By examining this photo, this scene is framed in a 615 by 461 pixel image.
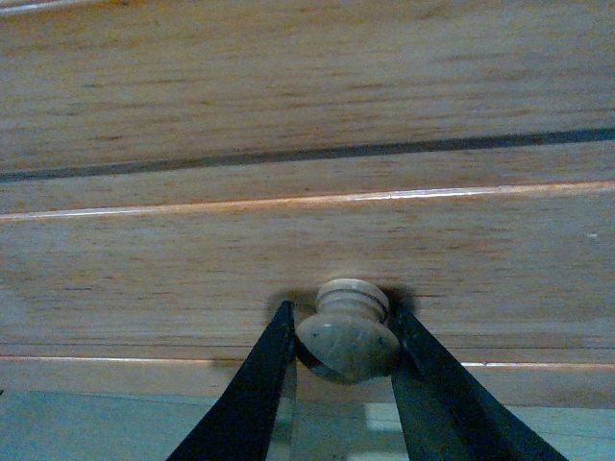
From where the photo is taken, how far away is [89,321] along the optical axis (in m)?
0.12

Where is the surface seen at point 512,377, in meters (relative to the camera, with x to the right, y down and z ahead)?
(0.063, 0.044, 0.117)

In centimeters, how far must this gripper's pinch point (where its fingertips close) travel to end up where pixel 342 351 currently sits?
2.2

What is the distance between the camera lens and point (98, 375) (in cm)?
14.6

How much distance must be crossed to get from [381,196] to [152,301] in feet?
0.23

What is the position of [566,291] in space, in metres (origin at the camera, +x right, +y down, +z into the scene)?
(0.060, 0.013, 0.088)

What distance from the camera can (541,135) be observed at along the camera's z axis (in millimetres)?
63

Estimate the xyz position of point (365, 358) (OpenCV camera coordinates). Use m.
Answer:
(0.012, 0.026, 0.081)

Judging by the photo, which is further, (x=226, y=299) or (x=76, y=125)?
(x=226, y=299)

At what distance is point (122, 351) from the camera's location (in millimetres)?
133

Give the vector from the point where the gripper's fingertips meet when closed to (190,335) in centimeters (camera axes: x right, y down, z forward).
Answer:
(-4.5, 0.9, 1.6)

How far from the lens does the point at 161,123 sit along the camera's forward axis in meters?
0.07

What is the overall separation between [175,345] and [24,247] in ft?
0.17

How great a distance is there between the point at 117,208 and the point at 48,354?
9.6 centimetres

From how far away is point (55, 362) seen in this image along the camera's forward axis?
0.470 ft

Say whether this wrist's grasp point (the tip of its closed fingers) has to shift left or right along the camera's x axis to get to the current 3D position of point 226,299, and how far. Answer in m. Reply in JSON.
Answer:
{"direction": "left", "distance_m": 0.030}

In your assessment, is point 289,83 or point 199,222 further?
point 199,222

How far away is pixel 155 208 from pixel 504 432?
7.6cm

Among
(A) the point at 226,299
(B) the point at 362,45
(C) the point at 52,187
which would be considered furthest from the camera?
(A) the point at 226,299

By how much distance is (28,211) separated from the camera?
85 mm

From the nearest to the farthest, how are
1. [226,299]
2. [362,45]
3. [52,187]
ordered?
[362,45], [52,187], [226,299]

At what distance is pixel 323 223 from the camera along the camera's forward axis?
0.261ft

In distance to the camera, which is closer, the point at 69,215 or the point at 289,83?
the point at 289,83

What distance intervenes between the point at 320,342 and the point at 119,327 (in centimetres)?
7.4

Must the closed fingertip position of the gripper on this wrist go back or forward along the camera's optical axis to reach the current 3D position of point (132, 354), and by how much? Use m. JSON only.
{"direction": "forward", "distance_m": 0.031}

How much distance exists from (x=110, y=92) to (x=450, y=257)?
0.242ft

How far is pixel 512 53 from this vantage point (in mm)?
56
